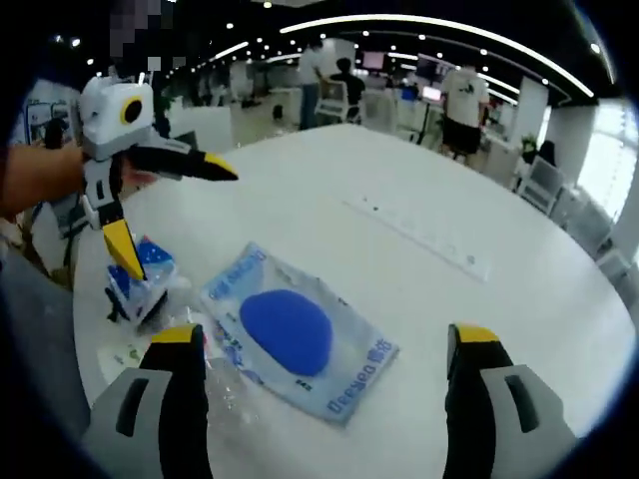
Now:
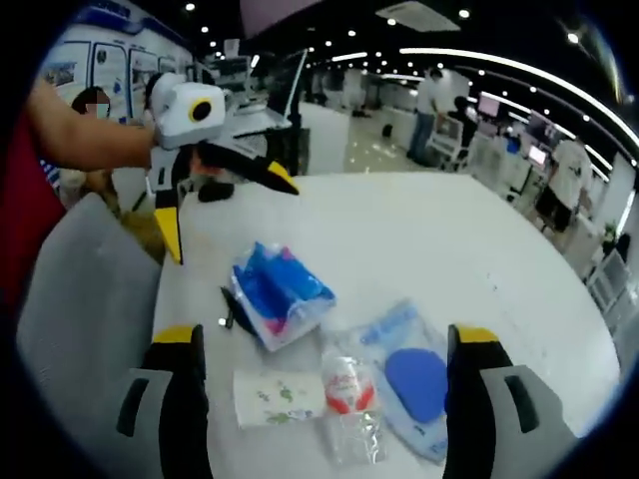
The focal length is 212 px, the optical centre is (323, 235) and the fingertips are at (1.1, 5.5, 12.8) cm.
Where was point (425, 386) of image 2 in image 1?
[295, 333]
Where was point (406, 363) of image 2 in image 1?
[263, 308]
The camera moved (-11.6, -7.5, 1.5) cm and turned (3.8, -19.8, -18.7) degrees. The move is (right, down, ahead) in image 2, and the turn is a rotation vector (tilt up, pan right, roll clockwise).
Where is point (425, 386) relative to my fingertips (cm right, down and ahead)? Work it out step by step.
Match in image 1: (295, 333)
Lens distortion: too large to triangulate
Depth ~ 18.2 cm
Right of the camera ~ 12.1 cm
Down from the camera ~ 17.9 cm
Offset = (right, down, depth) - fingertips = (12.1, 17.9, 18.2) - (1.1, 5.5, 12.8) = (11.0, 12.4, 5.4) cm
Is that point where the fingertips would close? no
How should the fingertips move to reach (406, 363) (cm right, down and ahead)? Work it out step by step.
Match in image 1: (263, 308)
Lens distortion: too large to triangulate
Depth ~ 20.9 cm
Right of the camera ~ 10.1 cm
Down from the camera ~ 15.6 cm
Offset = (right, down, depth) - fingertips = (10.1, 15.6, 20.9) - (1.1, 5.5, 12.8) = (9.0, 10.1, 8.1) cm
Is that point where the fingertips would close? no
